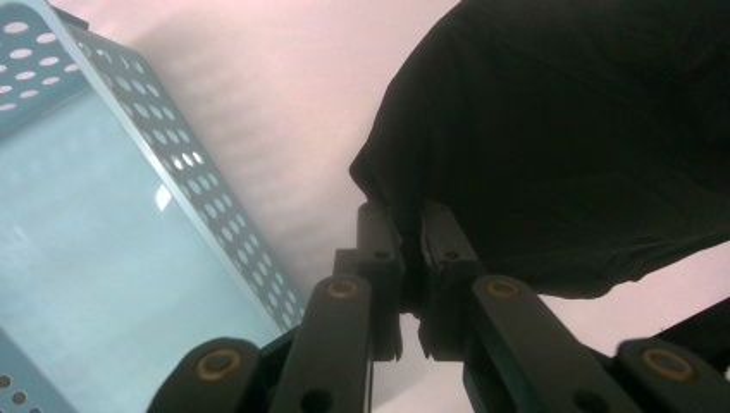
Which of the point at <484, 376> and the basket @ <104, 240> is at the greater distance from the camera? the basket @ <104, 240>
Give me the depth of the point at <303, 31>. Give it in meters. 0.233 m
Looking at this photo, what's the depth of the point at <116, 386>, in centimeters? 27.1 cm
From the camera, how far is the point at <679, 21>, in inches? 7.0 in
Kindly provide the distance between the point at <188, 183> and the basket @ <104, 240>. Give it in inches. 4.4 in
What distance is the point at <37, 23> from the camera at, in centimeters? 16.2 cm
